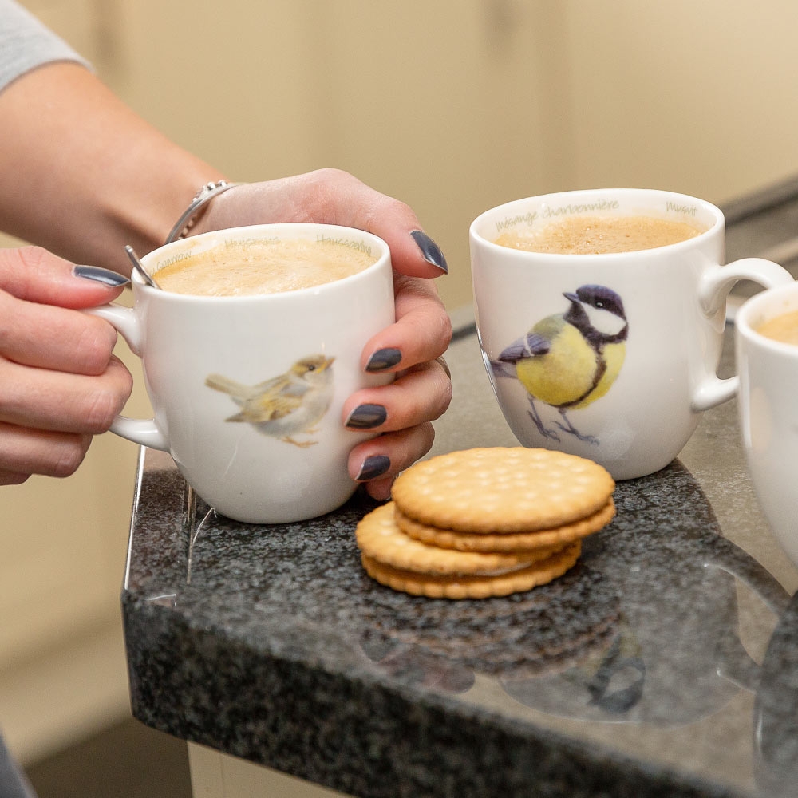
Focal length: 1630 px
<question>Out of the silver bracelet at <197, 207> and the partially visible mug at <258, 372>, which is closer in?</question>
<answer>It's the partially visible mug.</answer>
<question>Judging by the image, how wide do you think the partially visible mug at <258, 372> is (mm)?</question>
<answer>roughly 91 millimeters</answer>
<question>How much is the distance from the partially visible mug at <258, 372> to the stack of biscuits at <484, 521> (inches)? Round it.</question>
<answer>About 3 inches, straight-line.</answer>
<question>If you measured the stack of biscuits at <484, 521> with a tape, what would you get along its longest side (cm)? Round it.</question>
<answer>Estimated 7 centimeters.</answer>
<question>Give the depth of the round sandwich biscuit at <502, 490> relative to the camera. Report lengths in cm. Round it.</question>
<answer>Approximately 47 centimeters.</answer>
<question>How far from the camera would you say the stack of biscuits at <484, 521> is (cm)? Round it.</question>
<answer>46 centimeters.</answer>
